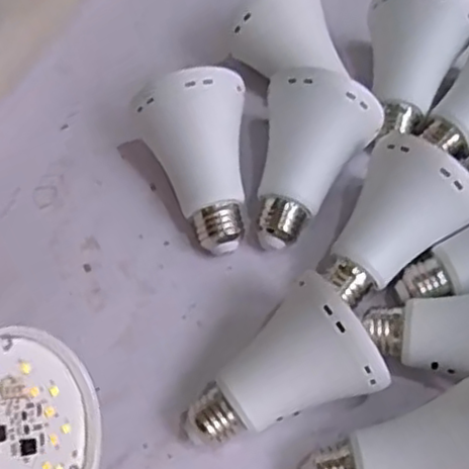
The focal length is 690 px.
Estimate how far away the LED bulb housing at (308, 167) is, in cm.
36.9
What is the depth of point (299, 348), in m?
0.285
